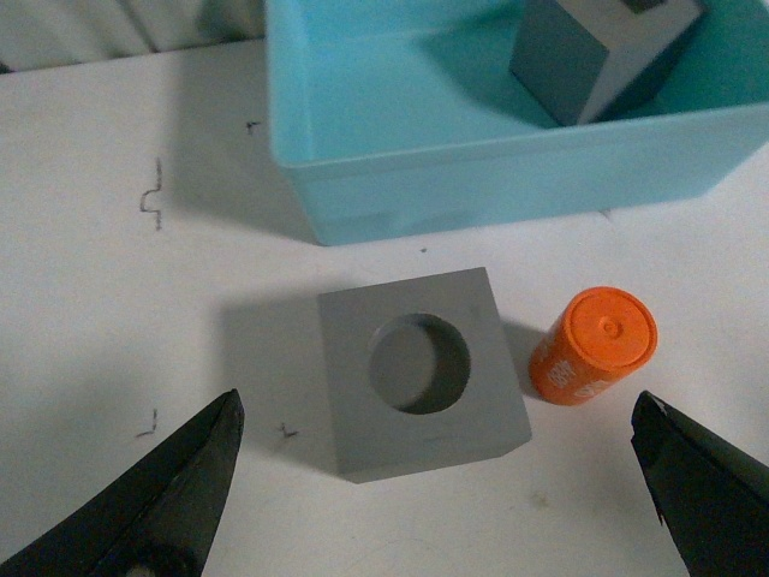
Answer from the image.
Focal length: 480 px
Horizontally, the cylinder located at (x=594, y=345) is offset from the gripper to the right.
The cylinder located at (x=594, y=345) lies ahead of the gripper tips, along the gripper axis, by 11.1cm.
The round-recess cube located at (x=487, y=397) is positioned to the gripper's right.
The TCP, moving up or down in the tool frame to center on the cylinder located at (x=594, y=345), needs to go 6.7cm down.
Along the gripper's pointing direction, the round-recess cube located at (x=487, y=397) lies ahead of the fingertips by 9.3cm.
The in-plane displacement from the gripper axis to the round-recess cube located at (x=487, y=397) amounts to 3.9cm right and 8.4cm down.
